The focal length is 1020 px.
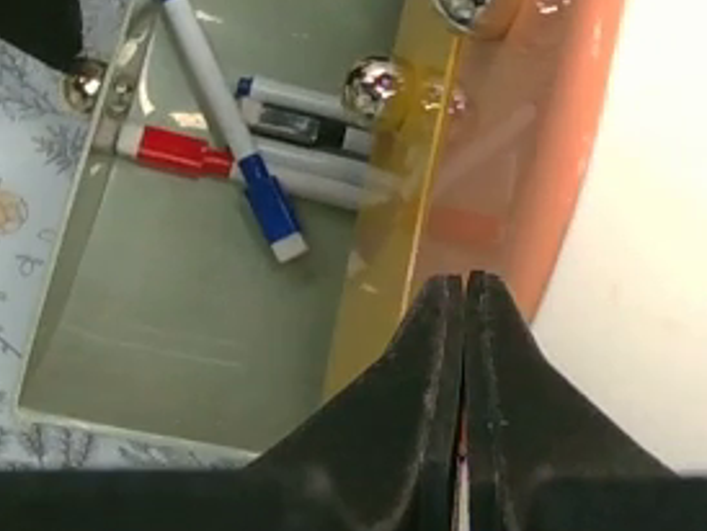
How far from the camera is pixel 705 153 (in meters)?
0.172

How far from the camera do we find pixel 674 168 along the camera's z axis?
0.564 feet

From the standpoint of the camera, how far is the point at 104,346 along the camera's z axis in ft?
1.158

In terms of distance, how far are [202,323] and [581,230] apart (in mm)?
219

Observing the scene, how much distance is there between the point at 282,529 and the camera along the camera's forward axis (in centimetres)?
3.5

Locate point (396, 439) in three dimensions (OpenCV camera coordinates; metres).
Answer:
(0.004, 0.014, 0.087)

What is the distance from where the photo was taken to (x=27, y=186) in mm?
396

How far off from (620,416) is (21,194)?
0.908ft

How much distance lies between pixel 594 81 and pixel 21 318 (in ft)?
0.913

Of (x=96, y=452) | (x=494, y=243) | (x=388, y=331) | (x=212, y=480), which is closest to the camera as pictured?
(x=212, y=480)

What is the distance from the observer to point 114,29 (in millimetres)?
411

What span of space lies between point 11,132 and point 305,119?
11.1 centimetres

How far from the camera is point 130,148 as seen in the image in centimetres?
37.2

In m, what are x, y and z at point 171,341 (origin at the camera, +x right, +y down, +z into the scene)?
(-0.061, 0.025, 0.363)

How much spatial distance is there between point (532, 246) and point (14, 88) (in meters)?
0.283

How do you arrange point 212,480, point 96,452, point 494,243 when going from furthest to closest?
point 96,452 > point 494,243 > point 212,480

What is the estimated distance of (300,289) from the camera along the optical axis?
15.00 inches

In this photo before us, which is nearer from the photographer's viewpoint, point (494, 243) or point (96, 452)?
point (494, 243)

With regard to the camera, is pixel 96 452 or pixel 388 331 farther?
pixel 96 452

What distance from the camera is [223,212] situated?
383mm

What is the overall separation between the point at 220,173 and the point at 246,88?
3.4cm

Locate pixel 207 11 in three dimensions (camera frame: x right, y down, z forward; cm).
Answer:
(-5.5, -9.6, 38.5)
